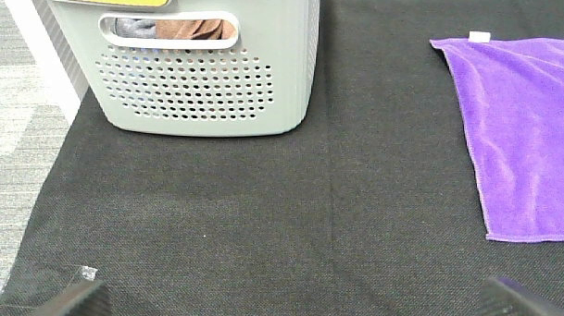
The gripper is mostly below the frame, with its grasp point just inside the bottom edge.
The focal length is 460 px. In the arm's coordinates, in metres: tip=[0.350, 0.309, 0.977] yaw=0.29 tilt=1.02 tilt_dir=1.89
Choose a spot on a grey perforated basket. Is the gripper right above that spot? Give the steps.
Grey perforated basket: pixel (213, 82)
Spot straight below the gripper: below the image
Gap right in the image: about -0.080 m
Gap up in the image: about 0.302 m
Image right, in the arm's axes = (cos(yaw), sin(yaw)) = (cos(0.29), sin(0.29)) = (0.958, 0.286)
Image up, in the arm's axes = (-sin(yaw), cos(yaw)) = (-0.286, 0.958)
Move = gap right * image right + gap up * image up = -0.080 * (0.958, 0.286) + 0.302 * (-0.286, 0.958) = (-0.163, 0.266) m
New position = tip + move = (0.350, 0.309) + (-0.163, 0.266) = (0.187, 0.575) m
Distance to move = sqrt((-0.163)^2 + 0.266^2) = 0.312 m
Lined up (within 0.02 m)? 0.312 >= 0.02, so no
